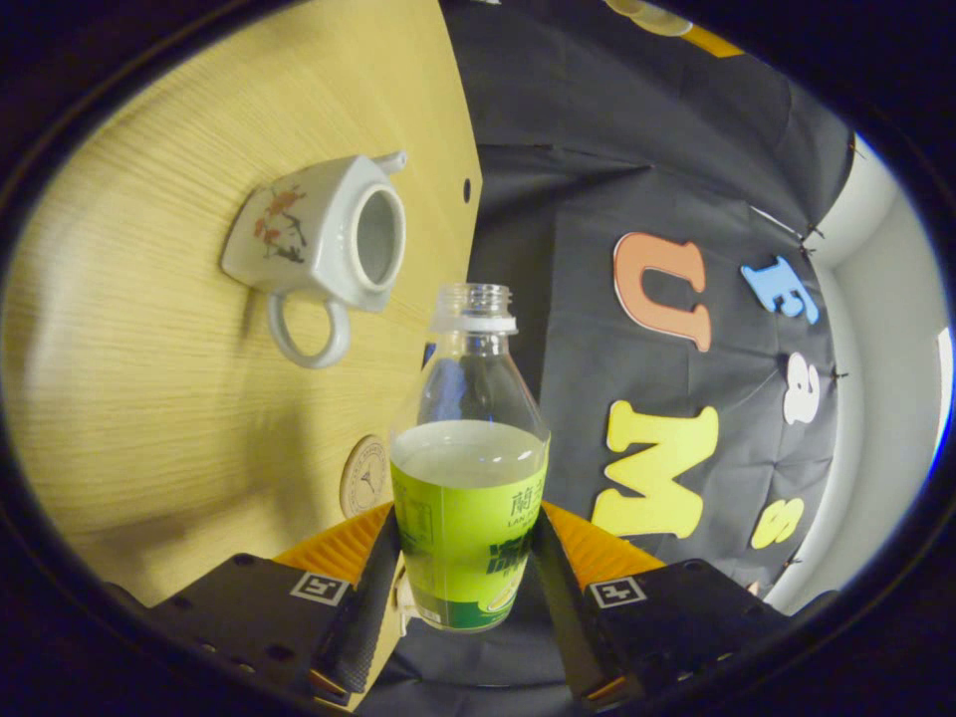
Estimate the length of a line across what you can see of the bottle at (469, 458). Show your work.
Real size ≈ 5.3 cm
Endpoints: (391, 458), (547, 458)
Apparent size = 547 - 391 = 156 px
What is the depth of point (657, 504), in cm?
58.5
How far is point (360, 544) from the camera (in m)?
0.09
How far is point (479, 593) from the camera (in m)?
0.10
